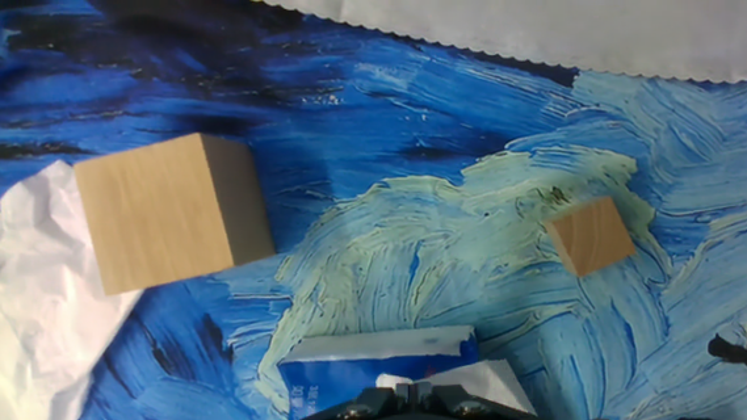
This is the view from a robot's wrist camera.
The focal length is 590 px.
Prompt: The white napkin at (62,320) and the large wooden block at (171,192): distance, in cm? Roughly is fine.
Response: Approximately 12 centimeters

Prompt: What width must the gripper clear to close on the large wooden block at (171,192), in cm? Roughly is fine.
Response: Approximately 8 centimeters

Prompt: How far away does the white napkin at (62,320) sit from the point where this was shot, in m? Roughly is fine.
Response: Approximately 0.31 meters

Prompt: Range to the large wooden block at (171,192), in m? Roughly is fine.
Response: Approximately 0.26 meters

